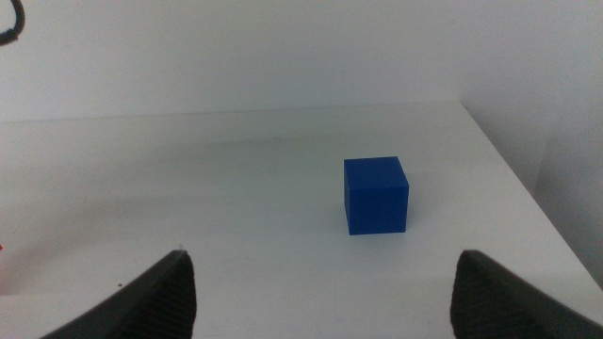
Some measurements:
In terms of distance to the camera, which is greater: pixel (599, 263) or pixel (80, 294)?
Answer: pixel (599, 263)
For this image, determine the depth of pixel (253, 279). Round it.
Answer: about 34 centimetres
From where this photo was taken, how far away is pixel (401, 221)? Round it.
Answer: about 37 centimetres
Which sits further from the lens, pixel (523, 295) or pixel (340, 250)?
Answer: pixel (340, 250)
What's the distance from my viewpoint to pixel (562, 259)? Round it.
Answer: about 34 centimetres
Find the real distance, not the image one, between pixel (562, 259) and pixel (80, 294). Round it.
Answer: about 39 centimetres
